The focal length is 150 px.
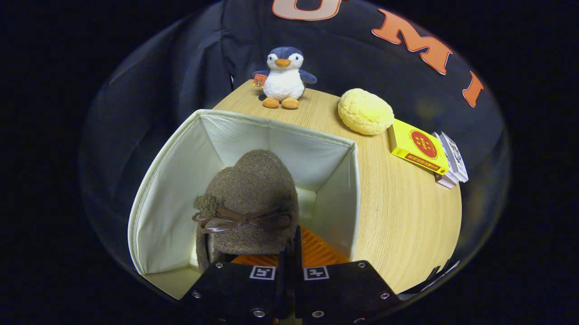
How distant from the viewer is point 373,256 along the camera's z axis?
9.19 inches

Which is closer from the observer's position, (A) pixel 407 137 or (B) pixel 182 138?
(B) pixel 182 138

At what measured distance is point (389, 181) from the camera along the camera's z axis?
0.332 meters

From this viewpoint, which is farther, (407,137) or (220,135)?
(407,137)

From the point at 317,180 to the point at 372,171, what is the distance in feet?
0.642

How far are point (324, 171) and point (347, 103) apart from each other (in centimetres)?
28.1

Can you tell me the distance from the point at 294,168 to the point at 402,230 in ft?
1.085

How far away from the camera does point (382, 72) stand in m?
0.385

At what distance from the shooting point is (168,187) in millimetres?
133

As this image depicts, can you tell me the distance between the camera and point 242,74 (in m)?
0.651

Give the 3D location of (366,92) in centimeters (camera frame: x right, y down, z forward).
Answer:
(21.3, -25.6, 34.4)

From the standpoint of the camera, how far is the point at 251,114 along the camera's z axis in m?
0.407

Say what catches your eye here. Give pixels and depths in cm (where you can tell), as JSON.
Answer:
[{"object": "brown fuzzy shoe", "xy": [251, 198]}, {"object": "penguin plush", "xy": [284, 77], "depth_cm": 35.1}, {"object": "round wooden table", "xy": [407, 216], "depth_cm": 28.4}, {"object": "yellow packet", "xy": [417, 148], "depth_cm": 35.3}, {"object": "open cream fabric storage box", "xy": [167, 203]}, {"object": "yellow bun-shaped toy", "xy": [365, 111], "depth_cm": 32.8}]

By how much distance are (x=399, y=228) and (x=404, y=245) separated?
62mm

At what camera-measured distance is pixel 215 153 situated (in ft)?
0.724

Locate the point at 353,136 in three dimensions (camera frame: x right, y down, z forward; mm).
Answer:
(172, -106, 396)

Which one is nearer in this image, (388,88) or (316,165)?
(316,165)

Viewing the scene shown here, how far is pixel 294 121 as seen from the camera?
1.320ft
